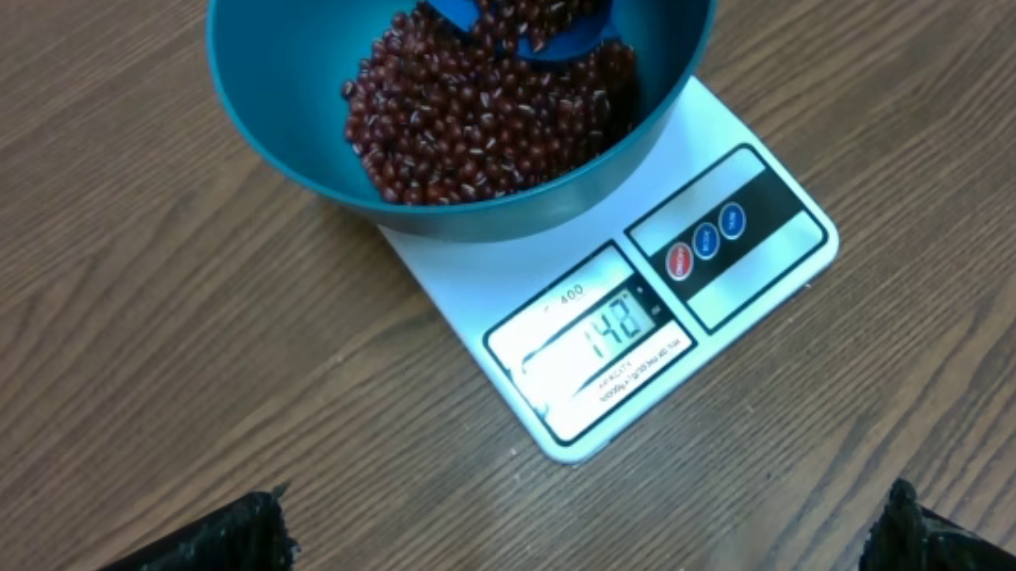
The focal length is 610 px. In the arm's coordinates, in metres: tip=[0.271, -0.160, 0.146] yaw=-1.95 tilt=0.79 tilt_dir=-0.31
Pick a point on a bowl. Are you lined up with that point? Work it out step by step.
Bowl: at (294, 25)
Where the gripper would land if it went straight down: (611, 526)
Offset right in the picture: about -0.118 m
Offset up in the picture: about 0.180 m
Picture right, in the arm's axes = (cos(yaw), sin(yaw)) = (cos(-1.95), sin(-1.95)) = (-0.370, -0.929)
Picture up, in the arm's axes = (-sin(yaw), cos(yaw)) = (0.929, -0.370)
Move = offset right * picture right + offset up * picture up = -0.118 * (-0.370, -0.929) + 0.180 * (0.929, -0.370) = (0.211, 0.043) m
Goal = tip + move = (0.271, -0.160) + (0.211, 0.043) = (0.482, -0.117) m
Distance to move = sqrt(0.211^2 + 0.043^2) = 0.215 m
Lined up (within 0.02 m)? 0.215 >= 0.02, so no
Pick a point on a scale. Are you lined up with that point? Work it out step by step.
Scale: at (596, 308)
Where the gripper would land if it went straight down: (611, 526)
Offset right in the picture: about -0.005 m
Offset up in the picture: about 0.084 m
Picture right, in the arm's axes = (cos(yaw), sin(yaw)) = (cos(-1.95), sin(-1.95)) = (-0.370, -0.929)
Picture up, in the arm's axes = (-sin(yaw), cos(yaw)) = (0.929, -0.370)
Move = offset right * picture right + offset up * picture up = -0.005 * (-0.370, -0.929) + 0.084 * (0.929, -0.370) = (0.080, -0.026) m
Goal = tip + move = (0.271, -0.160) + (0.080, -0.026) = (0.351, -0.186) m
Distance to move = sqrt(0.080^2 + (-0.026)^2) = 0.084 m
Lined up (within 0.02 m)? 0.084 >= 0.02, so no
